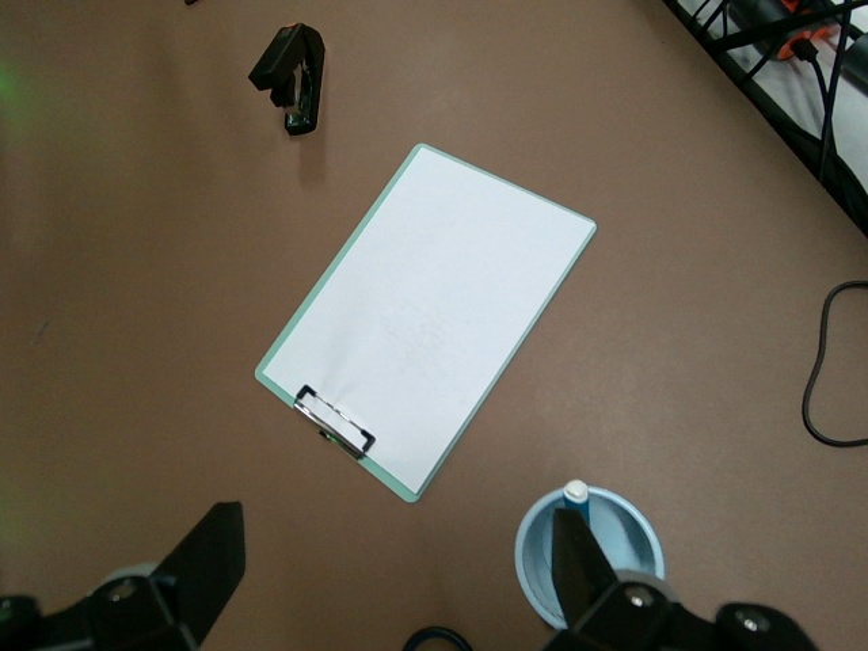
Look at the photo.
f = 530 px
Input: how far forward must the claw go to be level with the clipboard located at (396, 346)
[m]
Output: 0.348 m
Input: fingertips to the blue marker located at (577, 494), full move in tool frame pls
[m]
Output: 0.101 m to the right; 0.064 m down; 0.159 m forward
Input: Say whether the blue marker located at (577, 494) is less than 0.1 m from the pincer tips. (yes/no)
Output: no
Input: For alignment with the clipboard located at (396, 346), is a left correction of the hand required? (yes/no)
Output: yes
